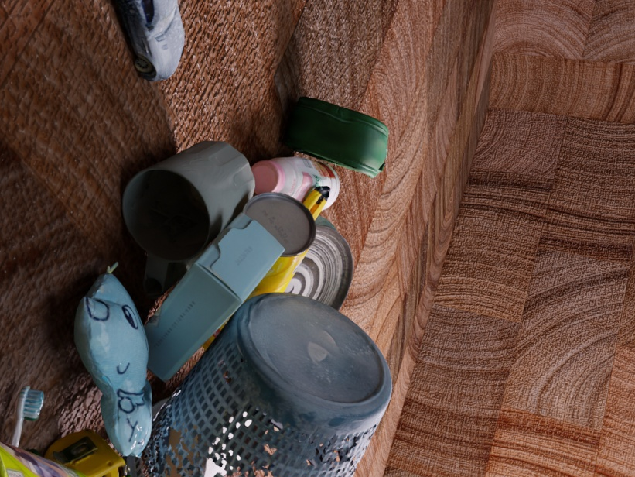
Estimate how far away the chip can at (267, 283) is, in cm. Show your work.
Opposite edges: (320, 187), (208, 347)
Physical size across the line of sight ≈ 19.5 cm
Apparent size = √((320 - 208)² + (347 - 187)²) = 195 px
Focal length ≈ 710 px
Distance from the camera = focal length × physical size / apparent size = 710 × 19.5 / 195 = 71.0 cm
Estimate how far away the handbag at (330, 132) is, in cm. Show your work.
Opposite edges: (287, 118), (387, 154)
Physical size across the line of sight ≈ 13.9 cm
Apparent size = √((387 - 287)² + (154 - 118)²) = 106 px
Distance from the camera = focal length × physical size / apparent size = 710 × 13.9 / 106 = 93.1 cm
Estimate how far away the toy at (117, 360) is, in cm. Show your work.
Opposite edges: (91, 286), (147, 442)
Physical size across the line of sight ≈ 13.7 cm
Apparent size = √((147 - 91)² + (442 - 286)²) = 166 px
Distance from the camera = focal length × physical size / apparent size = 710 × 13.7 / 166 = 58.6 cm
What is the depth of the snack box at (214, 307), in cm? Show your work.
Opposite edges: (268, 231), (147, 366)
Physical size across the line of sight ≈ 15.9 cm
Apparent size = √((268 - 147)² + (366 - 231)²) = 181 px
Distance from the camera = focal length × physical size / apparent size = 710 × 15.9 / 181 = 62.4 cm
